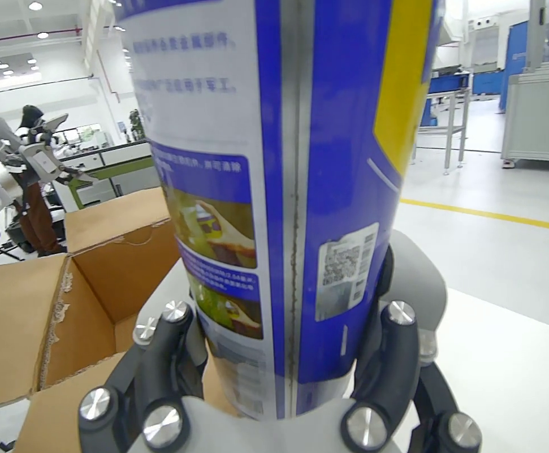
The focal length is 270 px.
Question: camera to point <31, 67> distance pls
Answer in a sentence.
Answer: In camera coordinates, point <31, 67> has a depth of 544.4 cm.

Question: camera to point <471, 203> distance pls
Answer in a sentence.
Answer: In camera coordinates, point <471, 203> has a depth of 200.0 cm.

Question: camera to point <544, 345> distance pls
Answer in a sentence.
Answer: In camera coordinates, point <544, 345> has a depth of 29.1 cm.

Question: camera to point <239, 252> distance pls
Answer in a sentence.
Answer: In camera coordinates, point <239, 252> has a depth of 6.6 cm.

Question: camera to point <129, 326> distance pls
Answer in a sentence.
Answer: In camera coordinates, point <129, 326> has a depth of 46.7 cm.

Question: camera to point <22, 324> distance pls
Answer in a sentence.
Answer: In camera coordinates, point <22, 324> has a depth of 25.2 cm.

